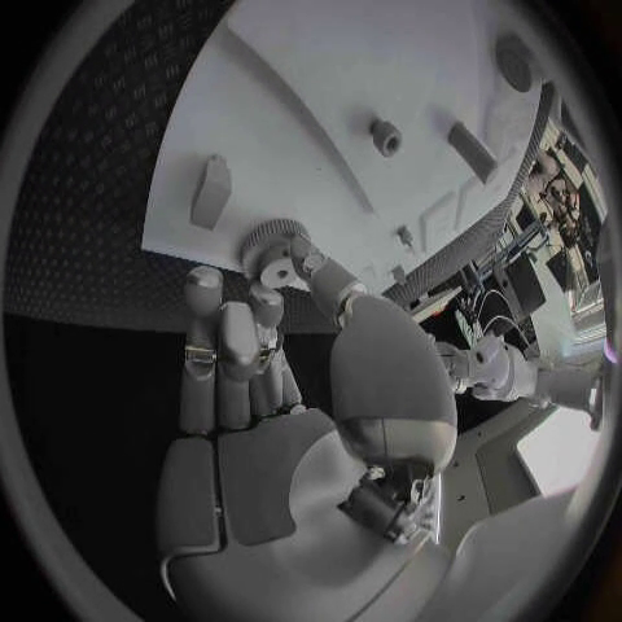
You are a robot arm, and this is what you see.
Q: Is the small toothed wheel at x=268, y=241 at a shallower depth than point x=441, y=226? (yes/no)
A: Yes
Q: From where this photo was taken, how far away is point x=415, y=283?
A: 42.6 cm
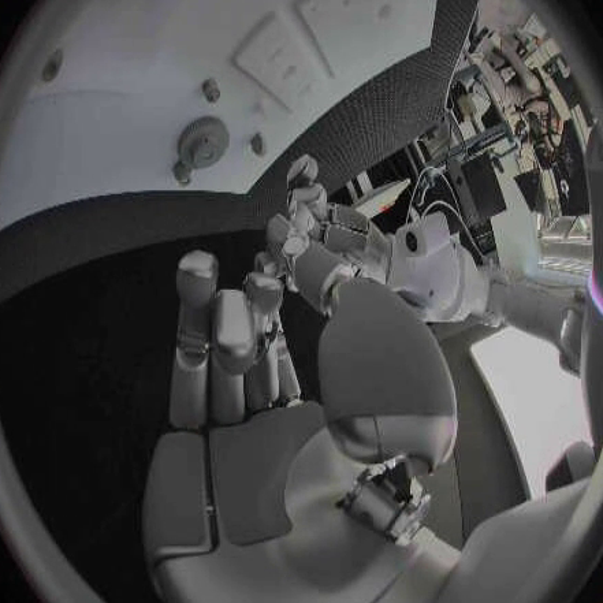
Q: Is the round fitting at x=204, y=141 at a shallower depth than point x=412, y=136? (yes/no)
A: Yes
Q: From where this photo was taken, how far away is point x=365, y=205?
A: 123.5 cm
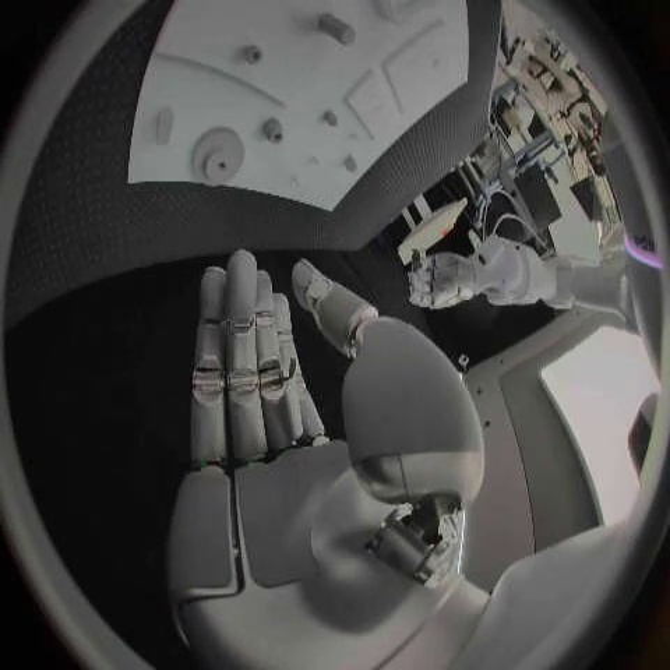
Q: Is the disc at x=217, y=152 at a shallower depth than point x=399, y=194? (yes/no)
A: Yes
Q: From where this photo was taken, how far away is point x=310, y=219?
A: 40.2 cm
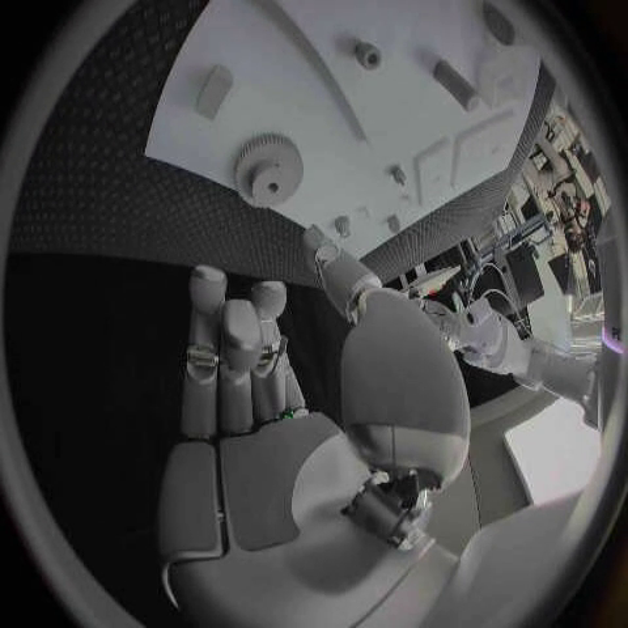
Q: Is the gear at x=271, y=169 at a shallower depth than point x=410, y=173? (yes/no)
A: Yes
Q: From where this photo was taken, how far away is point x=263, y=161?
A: 11.5 cm
